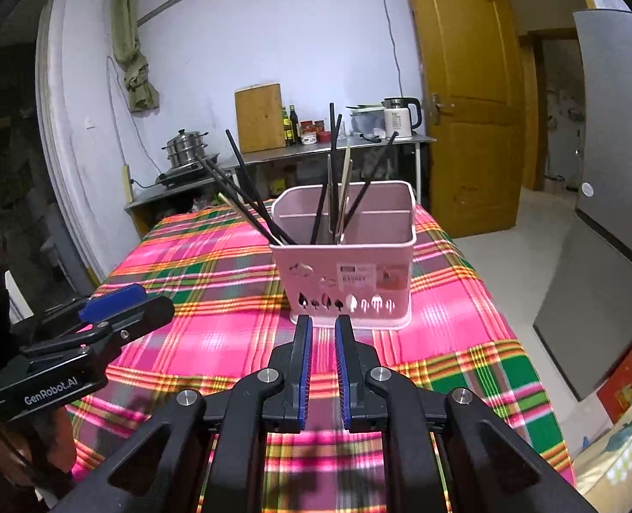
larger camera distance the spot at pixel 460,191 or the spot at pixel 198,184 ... the spot at pixel 460,191
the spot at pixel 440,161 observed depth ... 1.39 meters
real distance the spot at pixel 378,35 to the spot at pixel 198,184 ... 1.50 meters
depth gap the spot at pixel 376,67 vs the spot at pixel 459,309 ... 1.12 meters
